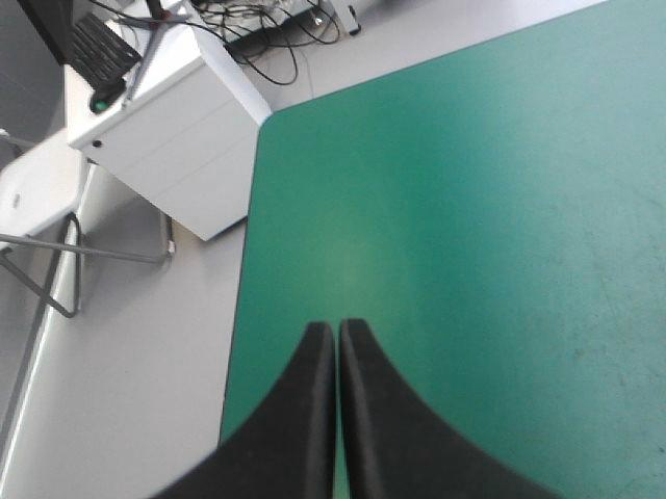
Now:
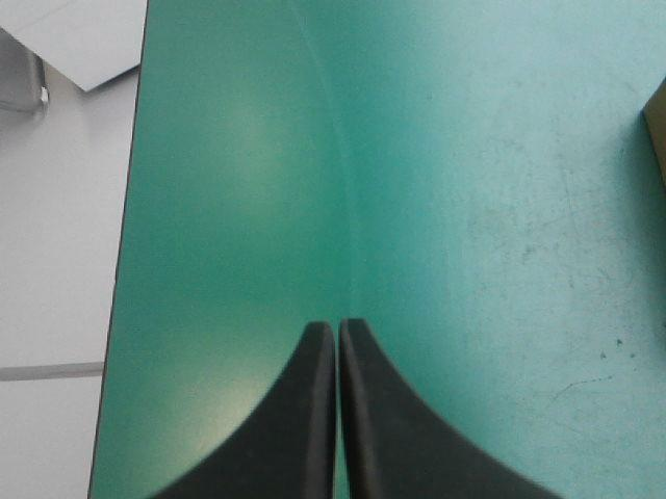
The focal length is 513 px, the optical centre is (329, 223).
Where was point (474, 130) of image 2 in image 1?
[516, 249]
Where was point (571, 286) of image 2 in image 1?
[623, 384]
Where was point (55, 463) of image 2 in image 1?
out of view
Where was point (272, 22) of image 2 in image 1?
[344, 178]
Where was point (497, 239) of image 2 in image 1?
[547, 343]
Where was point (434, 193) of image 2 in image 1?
[486, 305]
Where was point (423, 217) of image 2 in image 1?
[478, 326]
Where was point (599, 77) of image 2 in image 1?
[623, 197]
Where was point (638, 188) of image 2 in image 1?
out of view
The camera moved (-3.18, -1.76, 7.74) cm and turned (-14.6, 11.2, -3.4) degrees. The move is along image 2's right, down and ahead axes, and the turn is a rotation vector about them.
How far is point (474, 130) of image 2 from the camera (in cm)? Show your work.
Match in image 1: (516, 249)
Lens distortion: small
Corrected for the turn = (516, 249) rotated by (14.6, -11.2, 3.4) degrees = (412, 126)
Disparity in x = 412 - 474 = -62 px
Pixels from centre = 412 - 329 = 83 px
Depth = (focal length × move right - pixels from centre × move ahead) / disparity = (513 × (-3.18) - 83 × 7.74) / (-62) = (-1631.34 - 642.42) / (-62) = -2273.76 / (-62) = 36.7 cm
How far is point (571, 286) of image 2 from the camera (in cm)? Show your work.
Match in image 1: (623, 384)
Lens distortion: small
Corrected for the turn = (623, 384) rotated by (14.6, -11.2, 3.4) degrees = (487, 253)
Disparity in x = 487 - 571 = -84 px
Pixels from centre = 487 - 329 = 158 px
Depth = (focal length × move right - pixels from centre × move ahead) / disparity = (513 × (-3.18) - 158 × 7.74) / (-84) = (-1631.34 - 1222.92) / (-84) = -2854.26 / (-84) = 34.0 cm
